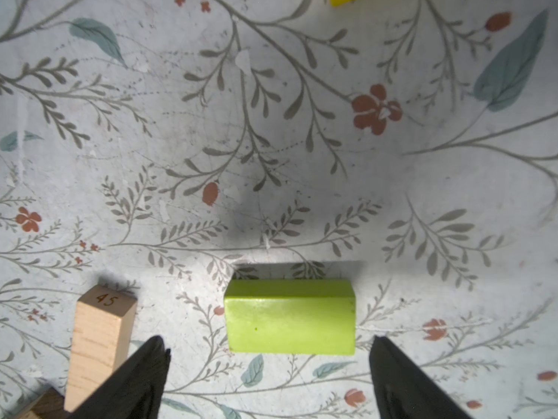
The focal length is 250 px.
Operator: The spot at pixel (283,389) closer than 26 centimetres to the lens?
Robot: yes
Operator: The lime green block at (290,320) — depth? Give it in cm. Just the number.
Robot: 11.7
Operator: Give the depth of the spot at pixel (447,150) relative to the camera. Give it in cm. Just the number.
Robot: 10.8
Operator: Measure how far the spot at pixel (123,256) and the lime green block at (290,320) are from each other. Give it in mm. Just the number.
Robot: 93
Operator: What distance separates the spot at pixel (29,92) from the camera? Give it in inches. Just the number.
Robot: 4.4
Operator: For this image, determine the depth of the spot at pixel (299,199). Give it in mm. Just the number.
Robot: 117
